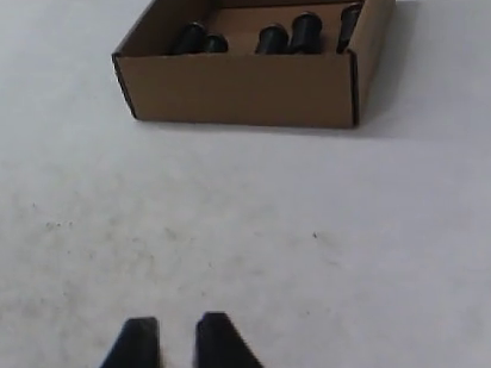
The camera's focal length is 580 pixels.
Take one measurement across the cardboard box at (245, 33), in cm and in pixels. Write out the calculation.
True size ≈ 17.0 cm
Opposite edges: (129, 33), (385, 33)
Apparent size = 385 - 129 = 256 px
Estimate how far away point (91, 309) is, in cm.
29.0
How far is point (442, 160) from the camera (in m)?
0.31
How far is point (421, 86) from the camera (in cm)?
36.1
